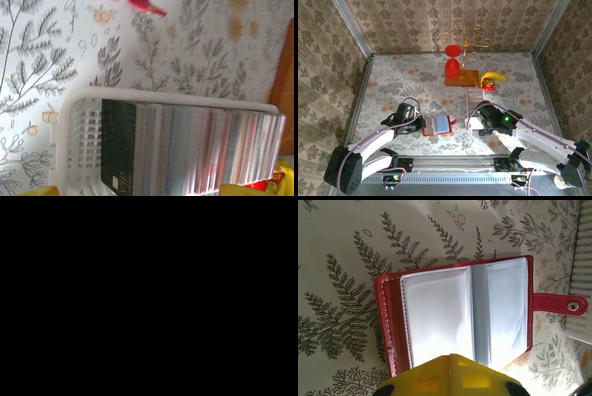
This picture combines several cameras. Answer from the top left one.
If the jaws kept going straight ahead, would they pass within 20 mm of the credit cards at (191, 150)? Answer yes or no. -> No
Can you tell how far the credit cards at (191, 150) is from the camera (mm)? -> 174 mm
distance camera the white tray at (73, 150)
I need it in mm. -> 183 mm
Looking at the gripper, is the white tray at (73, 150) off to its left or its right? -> Left
